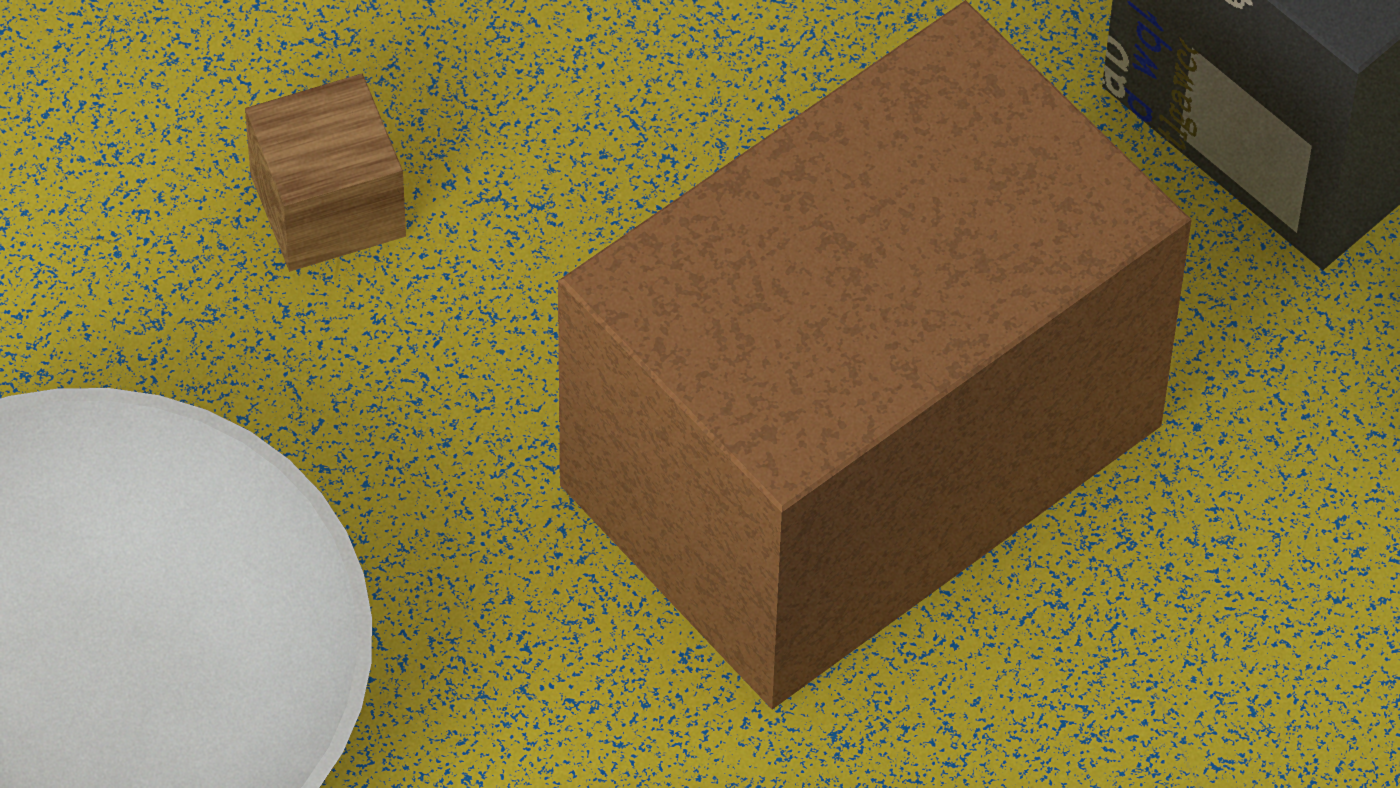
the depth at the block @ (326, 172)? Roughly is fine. 1.3 m
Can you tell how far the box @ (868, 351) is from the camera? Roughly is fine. 1.3 m
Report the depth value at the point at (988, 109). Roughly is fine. 1.3 m
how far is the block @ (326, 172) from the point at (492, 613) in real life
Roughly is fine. 0.1 m
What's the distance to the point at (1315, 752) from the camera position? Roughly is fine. 1.3 m
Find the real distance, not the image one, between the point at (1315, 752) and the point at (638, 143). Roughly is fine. 0.2 m
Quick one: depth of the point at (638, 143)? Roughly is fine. 1.4 m
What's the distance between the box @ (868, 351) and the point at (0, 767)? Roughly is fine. 0.2 m
